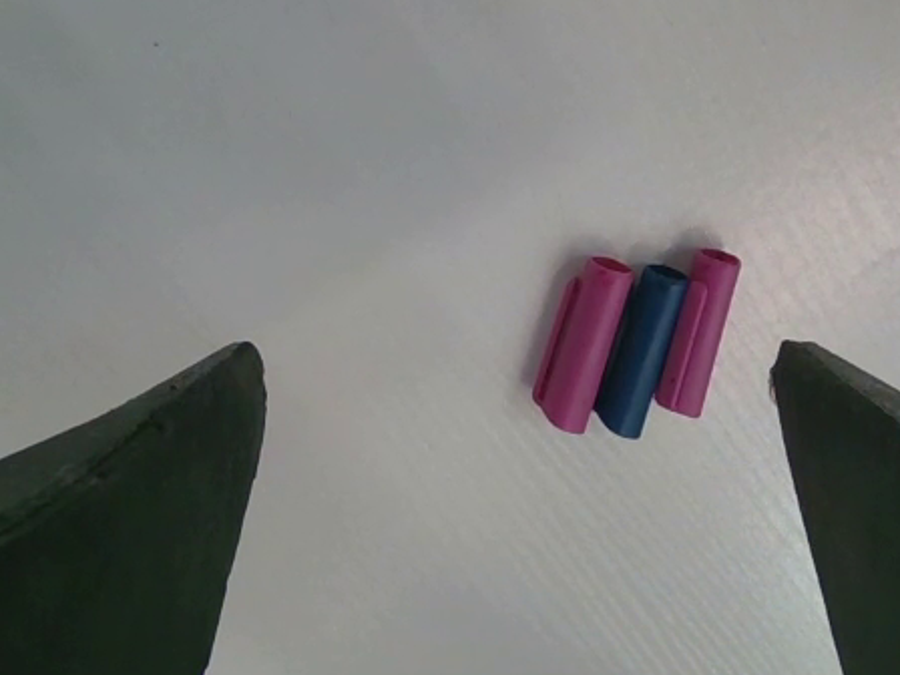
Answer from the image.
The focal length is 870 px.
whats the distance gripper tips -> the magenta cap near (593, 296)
5.2cm from the fingertips.
